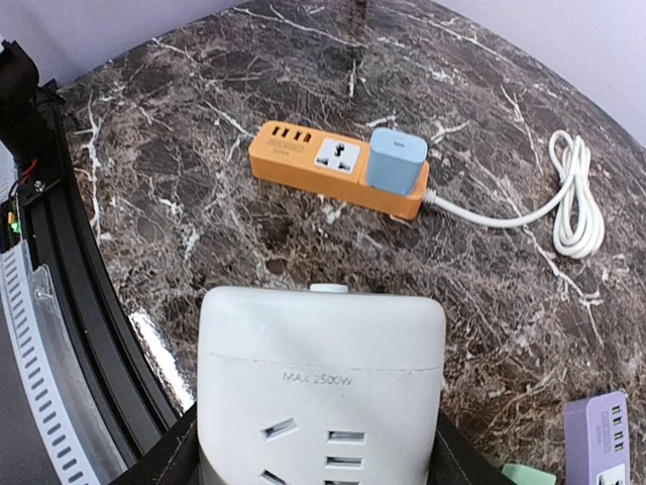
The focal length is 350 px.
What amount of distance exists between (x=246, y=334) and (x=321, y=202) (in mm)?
246

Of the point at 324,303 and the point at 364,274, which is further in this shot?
the point at 364,274

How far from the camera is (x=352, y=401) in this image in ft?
0.212

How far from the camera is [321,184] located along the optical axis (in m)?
0.297

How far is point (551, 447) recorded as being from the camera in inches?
7.69

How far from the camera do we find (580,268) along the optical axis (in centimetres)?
27.1

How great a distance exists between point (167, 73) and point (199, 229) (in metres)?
0.286

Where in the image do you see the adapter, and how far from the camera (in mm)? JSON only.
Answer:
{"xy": [321, 354], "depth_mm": 66}

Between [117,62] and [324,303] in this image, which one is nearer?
[324,303]

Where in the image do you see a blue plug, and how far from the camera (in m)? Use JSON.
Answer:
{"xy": [396, 161], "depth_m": 0.241}

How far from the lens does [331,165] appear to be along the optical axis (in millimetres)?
288

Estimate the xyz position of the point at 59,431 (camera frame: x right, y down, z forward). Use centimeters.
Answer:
(-20.6, 15.2, 19.9)

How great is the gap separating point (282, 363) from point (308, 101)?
0.363 meters

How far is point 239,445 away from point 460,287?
242 millimetres

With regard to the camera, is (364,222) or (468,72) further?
(468,72)

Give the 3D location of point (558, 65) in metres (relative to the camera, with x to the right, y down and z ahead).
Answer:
(0.438, -0.319, 0.454)

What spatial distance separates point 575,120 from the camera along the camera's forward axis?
1.255 ft

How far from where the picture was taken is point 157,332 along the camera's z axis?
0.248 meters

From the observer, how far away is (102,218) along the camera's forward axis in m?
0.302

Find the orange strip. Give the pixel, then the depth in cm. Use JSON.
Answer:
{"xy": [325, 163], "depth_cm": 29.0}
